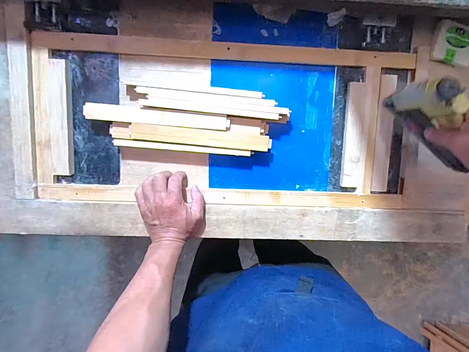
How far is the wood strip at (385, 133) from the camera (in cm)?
50.4
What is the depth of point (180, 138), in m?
0.47
